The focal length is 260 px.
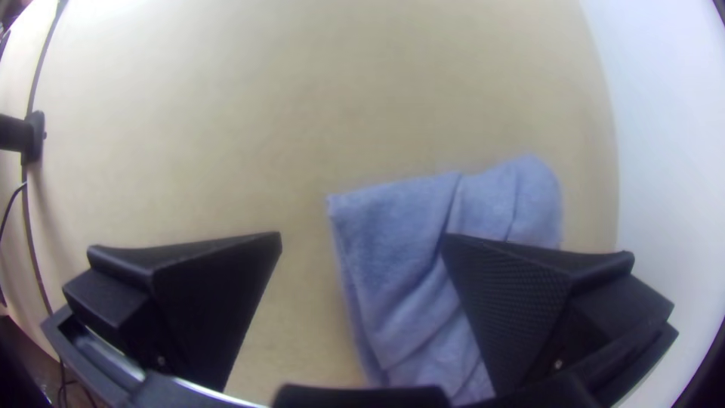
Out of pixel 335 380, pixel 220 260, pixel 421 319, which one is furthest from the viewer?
pixel 335 380

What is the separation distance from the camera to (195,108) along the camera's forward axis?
12.6 cm

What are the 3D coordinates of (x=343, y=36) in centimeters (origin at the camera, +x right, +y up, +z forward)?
(-1.3, 8.8, 15.1)

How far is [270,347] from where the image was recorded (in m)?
0.13

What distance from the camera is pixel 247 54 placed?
0.13 meters

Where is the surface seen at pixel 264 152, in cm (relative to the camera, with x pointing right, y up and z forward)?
(-5.5, 1.2, 13.7)

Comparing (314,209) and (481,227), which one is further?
(314,209)

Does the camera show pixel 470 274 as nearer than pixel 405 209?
Yes

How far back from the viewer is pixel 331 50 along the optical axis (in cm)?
14.8

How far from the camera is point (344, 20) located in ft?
0.50

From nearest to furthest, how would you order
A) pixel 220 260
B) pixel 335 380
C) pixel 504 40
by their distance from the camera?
1. pixel 220 260
2. pixel 335 380
3. pixel 504 40

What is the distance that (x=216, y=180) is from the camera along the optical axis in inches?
5.09

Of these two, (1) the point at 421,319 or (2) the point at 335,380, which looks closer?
(1) the point at 421,319

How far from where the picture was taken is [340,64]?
0.15 m

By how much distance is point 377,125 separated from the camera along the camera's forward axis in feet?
0.51

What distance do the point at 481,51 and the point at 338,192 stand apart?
0.530 ft

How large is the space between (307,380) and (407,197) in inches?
5.89

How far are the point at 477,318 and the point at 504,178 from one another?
0.08 m

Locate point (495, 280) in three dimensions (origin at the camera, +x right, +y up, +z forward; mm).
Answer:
(40, -32, 66)

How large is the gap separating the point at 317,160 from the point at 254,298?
8.4cm

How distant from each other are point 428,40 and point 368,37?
4.6 centimetres

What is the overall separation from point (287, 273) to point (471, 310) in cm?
10.3

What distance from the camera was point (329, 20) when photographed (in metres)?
0.15
